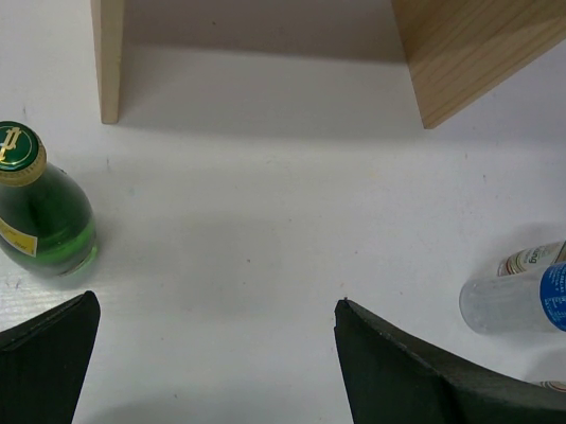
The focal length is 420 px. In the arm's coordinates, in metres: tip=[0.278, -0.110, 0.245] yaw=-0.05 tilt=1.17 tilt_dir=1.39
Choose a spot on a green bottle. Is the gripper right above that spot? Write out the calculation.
Green bottle: pixel (40, 216)
Going straight down, the gripper lands at: (145, 344)
Gap right in the picture ~ -0.078 m
Gap up in the picture ~ 0.062 m
Picture right, in the arm's axes = (cos(yaw), sin(yaw)) = (cos(-0.05), sin(-0.05)) = (0.999, -0.050)
Picture up, in the arm's axes = (-sin(yaw), cos(yaw)) = (0.050, 0.999)
Move = gap right * picture right + gap up * picture up = -0.078 * (0.999, -0.050) + 0.062 * (0.050, 0.999) = (-0.075, 0.066) m
New position = tip + move = (0.278, -0.110) + (-0.075, 0.066) = (0.203, -0.044) m
Distance to move = sqrt((-0.075)**2 + 0.066**2) = 0.100 m
Lined up (within 0.02 m)? 0.100 >= 0.02, so no
